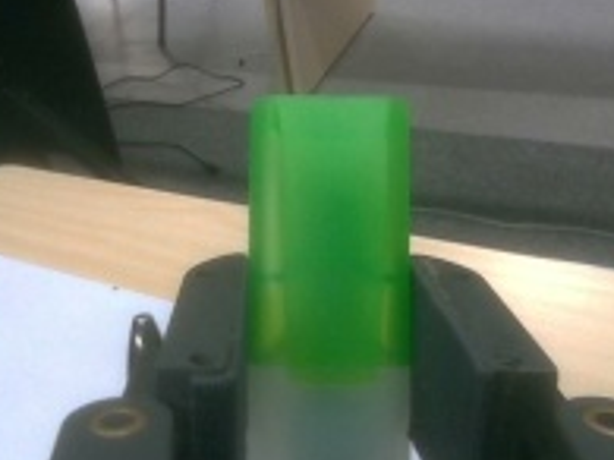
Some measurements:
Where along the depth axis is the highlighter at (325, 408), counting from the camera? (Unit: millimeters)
Approx. 87 mm.
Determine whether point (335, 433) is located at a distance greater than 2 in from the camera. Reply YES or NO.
YES.
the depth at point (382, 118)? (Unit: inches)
Approx. 3.3 in.
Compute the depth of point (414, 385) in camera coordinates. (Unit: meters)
Approx. 0.090 m.
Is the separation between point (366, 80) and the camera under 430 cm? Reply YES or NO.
YES.
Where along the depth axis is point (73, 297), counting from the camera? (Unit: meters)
Approx. 0.339 m.
